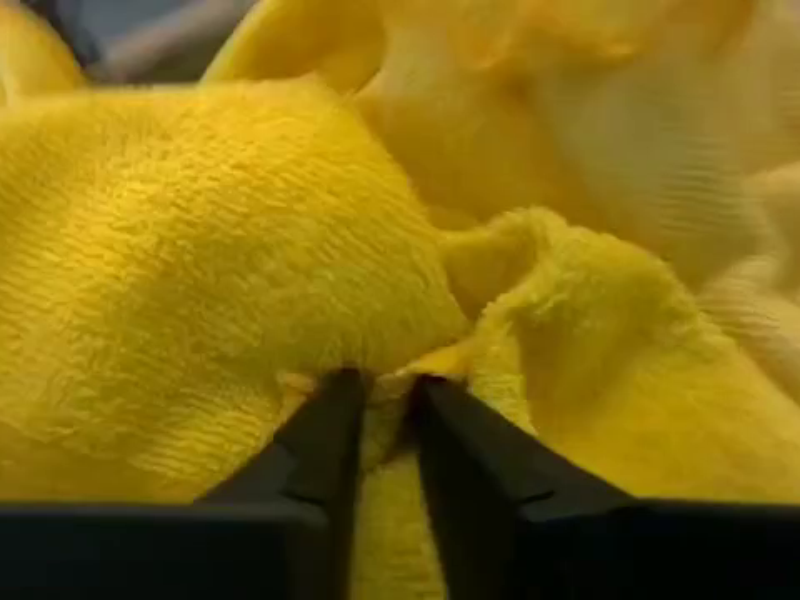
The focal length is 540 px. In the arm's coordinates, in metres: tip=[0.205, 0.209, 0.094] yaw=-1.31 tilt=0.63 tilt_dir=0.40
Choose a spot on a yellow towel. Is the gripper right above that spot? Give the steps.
Yellow towel: pixel (389, 370)
Where the gripper would land: (393, 398)
Error right in the picture ≈ 0.000 m
Error up in the picture ≈ 0.004 m
Picture right, in the arm's axes = (cos(yaw), sin(yaw)) = (cos(-1.31), sin(-1.31)) = (0.258, -0.966)
Picture up, in the arm's axes = (-sin(yaw), cos(yaw)) = (0.966, 0.258)
Move = error right · picture right + error up · picture up = 0.000 · (0.258, -0.966) + 0.004 · (0.966, 0.258) = (0.004, 0.001) m
New position = tip + move = (0.205, 0.209) + (0.004, 0.001) = (0.209, 0.210) m
Length of the move = √(0.004² + 0.001²) = 0.004 m
Lined up (within 0.02 m)? 0.004 < 0.02, so yes
